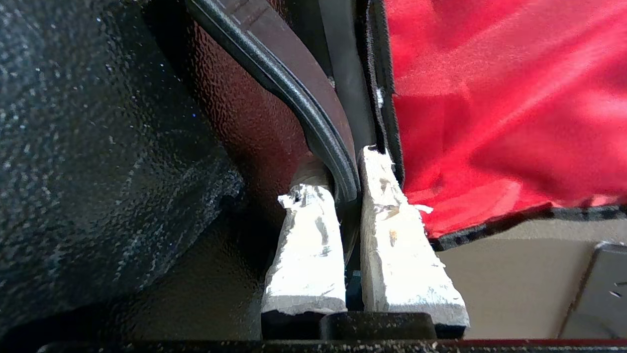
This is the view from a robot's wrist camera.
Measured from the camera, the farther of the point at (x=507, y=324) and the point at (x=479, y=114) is the point at (x=507, y=324).
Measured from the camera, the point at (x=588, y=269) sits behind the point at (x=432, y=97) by 8 cm.
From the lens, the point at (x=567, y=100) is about 20 cm away.
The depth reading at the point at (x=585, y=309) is 31 cm.
